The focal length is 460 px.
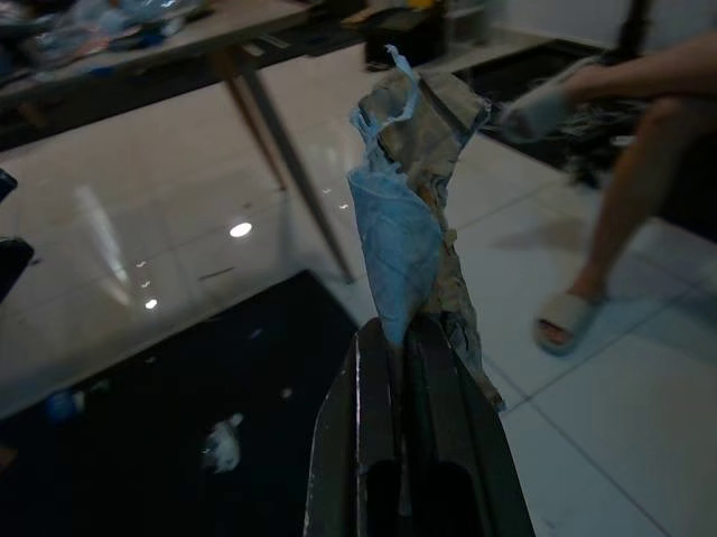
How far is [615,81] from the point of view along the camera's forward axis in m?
0.878

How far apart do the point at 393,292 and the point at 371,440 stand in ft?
0.116

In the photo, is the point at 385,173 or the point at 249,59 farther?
the point at 249,59

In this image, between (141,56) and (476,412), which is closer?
(476,412)

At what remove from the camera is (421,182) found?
11.1cm

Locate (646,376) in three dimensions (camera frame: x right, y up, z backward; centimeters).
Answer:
(56.0, -22.7, -88.3)

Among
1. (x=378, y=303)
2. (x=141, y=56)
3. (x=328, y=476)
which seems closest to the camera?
(x=328, y=476)

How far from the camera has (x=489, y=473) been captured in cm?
6.7

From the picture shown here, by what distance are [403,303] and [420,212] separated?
0.020m

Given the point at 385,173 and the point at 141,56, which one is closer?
the point at 385,173

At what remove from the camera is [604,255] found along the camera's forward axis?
37.60 inches

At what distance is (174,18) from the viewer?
2.911 feet

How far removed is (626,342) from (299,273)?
794mm

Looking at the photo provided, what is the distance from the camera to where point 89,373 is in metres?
1.094

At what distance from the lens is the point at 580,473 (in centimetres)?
78.1

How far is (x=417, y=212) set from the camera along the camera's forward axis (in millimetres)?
98

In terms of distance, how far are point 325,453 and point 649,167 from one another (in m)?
0.995

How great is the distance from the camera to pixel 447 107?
11.3 cm

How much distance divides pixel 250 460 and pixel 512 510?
2.941ft

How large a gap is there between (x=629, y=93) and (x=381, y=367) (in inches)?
39.80

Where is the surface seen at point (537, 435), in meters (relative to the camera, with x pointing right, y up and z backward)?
(0.330, -0.325, -0.838)

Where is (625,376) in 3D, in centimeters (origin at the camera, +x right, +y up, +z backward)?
(52.3, -22.9, -89.0)

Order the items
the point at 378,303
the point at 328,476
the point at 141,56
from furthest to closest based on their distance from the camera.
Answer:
1. the point at 141,56
2. the point at 378,303
3. the point at 328,476
